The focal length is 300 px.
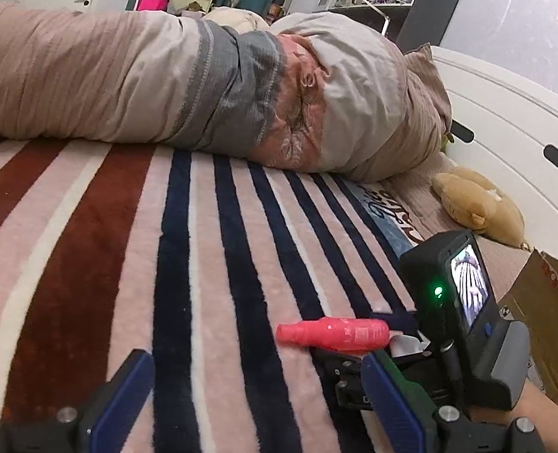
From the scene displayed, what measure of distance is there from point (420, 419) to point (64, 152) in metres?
0.504

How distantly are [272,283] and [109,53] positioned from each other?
0.393 meters

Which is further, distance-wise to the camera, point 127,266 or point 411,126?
point 411,126

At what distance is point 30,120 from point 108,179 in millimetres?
183

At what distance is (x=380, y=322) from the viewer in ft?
0.899

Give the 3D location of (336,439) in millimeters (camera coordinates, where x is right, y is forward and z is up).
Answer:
(47, 184, -159)

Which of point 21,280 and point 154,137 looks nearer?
point 21,280

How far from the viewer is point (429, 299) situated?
6.07 inches

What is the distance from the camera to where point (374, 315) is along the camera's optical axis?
0.326m

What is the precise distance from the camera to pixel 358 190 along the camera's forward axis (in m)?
0.675

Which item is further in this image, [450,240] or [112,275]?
[112,275]

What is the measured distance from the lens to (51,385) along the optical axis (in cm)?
13.3

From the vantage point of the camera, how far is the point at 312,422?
0.191 m

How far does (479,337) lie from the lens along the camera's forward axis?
0.141m

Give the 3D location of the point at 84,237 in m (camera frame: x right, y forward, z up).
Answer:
(-0.193, 0.255, -0.005)

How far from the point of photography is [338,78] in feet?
1.583

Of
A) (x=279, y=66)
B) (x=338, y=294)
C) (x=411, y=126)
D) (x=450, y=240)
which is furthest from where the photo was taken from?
(x=411, y=126)

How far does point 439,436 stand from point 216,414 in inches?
6.22

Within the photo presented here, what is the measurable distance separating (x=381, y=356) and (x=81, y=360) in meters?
0.190

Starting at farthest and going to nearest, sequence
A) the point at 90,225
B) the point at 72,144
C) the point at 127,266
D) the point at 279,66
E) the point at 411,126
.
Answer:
the point at 411,126, the point at 279,66, the point at 72,144, the point at 90,225, the point at 127,266

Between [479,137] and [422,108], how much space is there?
539mm

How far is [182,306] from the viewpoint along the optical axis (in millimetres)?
238

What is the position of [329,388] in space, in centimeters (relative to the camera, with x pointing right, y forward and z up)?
(4.5, 22.3, -13.4)
